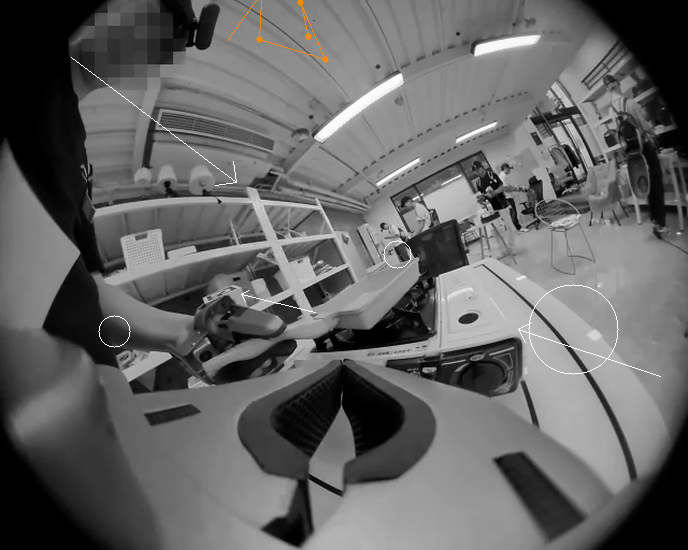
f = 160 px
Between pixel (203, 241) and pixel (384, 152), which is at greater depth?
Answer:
Pixel (384, 152) is further.
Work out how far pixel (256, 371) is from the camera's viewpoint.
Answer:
Around 0.17 metres.
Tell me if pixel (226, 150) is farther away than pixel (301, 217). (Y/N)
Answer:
N.
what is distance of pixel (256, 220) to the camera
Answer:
1.56 metres or so.
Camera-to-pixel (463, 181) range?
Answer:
It's 3.78 metres away.
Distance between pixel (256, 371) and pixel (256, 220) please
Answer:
Around 1.77 metres.
